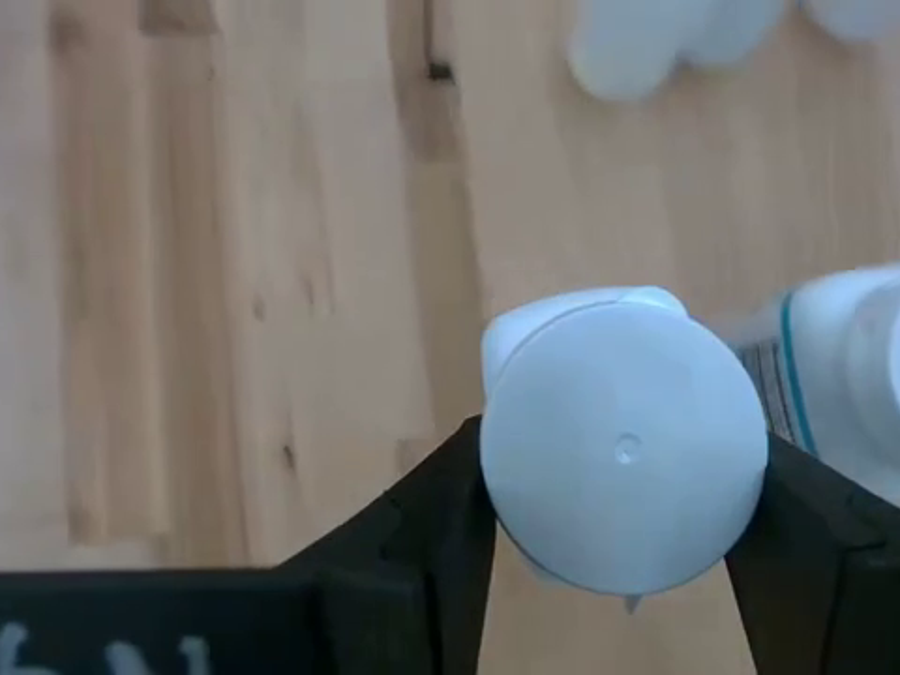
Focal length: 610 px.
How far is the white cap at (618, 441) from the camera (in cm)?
8.3
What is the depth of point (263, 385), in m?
0.30
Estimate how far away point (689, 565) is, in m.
0.08
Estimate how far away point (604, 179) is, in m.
0.19
